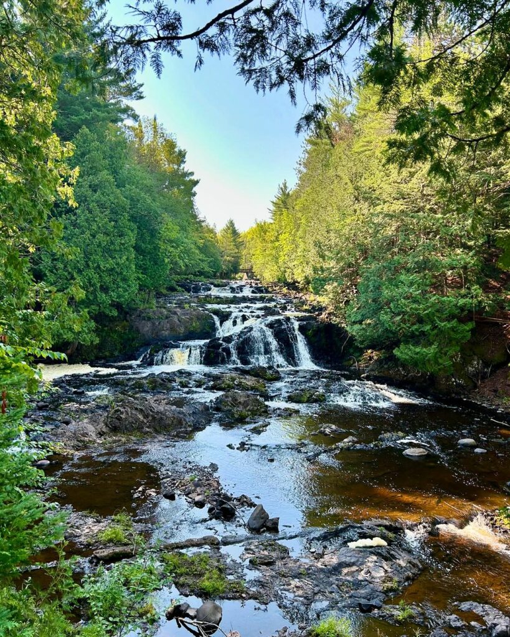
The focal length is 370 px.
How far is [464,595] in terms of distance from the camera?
186 inches

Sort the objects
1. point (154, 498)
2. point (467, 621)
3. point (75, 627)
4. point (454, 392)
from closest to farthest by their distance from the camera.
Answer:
point (75, 627), point (467, 621), point (154, 498), point (454, 392)

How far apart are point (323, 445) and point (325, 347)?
10963mm

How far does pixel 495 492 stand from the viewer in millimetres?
7520

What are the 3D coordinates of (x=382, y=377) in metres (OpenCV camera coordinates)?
(5.73, 2.67, 16.66)

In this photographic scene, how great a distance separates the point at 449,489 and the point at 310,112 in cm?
763

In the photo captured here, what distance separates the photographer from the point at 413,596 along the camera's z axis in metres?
4.66

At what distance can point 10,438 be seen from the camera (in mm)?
2969

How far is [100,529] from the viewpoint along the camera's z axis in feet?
18.8

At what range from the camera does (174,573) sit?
4828 millimetres

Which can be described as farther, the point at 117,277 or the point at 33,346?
the point at 117,277

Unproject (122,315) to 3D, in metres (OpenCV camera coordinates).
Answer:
(-7.61, -0.16, 21.27)

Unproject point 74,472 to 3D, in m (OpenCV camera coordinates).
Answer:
(-3.85, 3.28, 7.90)

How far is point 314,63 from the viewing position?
4.18 metres

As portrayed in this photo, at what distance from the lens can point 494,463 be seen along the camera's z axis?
894 centimetres

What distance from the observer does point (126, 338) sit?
2075cm

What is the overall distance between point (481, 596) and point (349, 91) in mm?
6408

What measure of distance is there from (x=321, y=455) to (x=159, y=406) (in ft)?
17.1

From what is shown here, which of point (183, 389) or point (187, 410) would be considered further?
point (183, 389)

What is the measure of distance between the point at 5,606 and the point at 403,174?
58.7ft

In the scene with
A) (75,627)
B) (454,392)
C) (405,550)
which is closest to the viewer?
(75,627)

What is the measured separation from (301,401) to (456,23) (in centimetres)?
1189

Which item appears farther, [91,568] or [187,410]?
[187,410]
